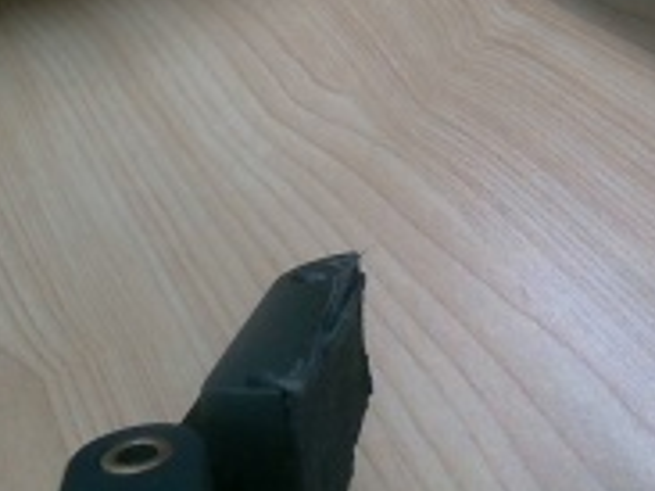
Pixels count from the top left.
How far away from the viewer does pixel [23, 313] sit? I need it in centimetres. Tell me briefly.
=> The photo places pixel [23, 313] at a depth of 25.8 centimeters.
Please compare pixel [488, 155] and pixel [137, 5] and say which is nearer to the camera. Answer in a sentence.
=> Of pixel [488, 155] and pixel [137, 5], the lower depth value goes to pixel [488, 155].
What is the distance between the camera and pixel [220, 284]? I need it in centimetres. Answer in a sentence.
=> Seen from the camera, pixel [220, 284] lies at a depth of 23.2 centimeters.
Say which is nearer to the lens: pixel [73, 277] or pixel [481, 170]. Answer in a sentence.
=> Looking at pixel [73, 277] and pixel [481, 170], what sits nearer the lens is pixel [481, 170].
